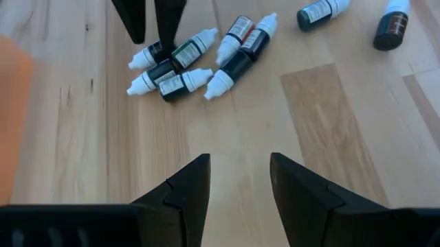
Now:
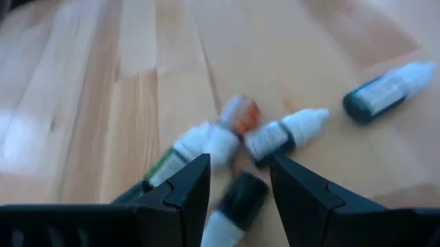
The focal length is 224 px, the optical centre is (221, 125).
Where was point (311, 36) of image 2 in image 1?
out of view
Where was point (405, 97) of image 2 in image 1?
[330, 14]
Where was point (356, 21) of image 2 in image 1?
out of view
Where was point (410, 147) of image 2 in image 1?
[327, 44]
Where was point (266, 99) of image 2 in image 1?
[250, 13]
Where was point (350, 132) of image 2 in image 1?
[298, 35]
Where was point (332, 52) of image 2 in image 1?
out of view
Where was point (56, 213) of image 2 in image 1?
on the gripper
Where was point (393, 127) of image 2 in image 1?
[322, 33]
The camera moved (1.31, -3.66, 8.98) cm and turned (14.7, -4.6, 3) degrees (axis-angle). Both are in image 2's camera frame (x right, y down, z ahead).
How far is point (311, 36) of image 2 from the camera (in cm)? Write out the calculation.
In image 1: out of view, so can't triangulate
Estimated depth ≈ 16.7 cm
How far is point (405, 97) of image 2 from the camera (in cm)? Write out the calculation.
In image 1: (330, 14)
Lens distortion: small
Without the rotation = (330, 14) rotated by (-14.7, 4.6, -3) degrees = (338, 70)
Parallax in x = 338 - 405 = -67 px
Pixels from centre = 338 - 221 = 117 px
Depth = (focal length × move right - pixels from centre × move ahead) / parallax = (224 × 1.31 - 117 × 8.98) / (-67) = (293.44 - 1050.66) / (-67) = -757.22 / (-67) = 11.3 cm
